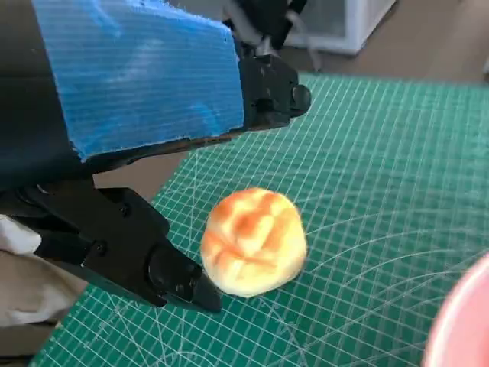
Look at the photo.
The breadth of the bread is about 7.1 centimeters.
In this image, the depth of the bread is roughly 19.0 centimeters.
